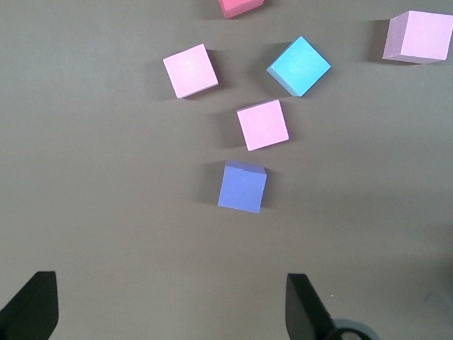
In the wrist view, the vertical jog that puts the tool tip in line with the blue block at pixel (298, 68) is 141 millimeters up.
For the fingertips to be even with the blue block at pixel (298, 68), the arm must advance 397 millimeters.
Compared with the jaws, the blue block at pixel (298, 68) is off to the right.
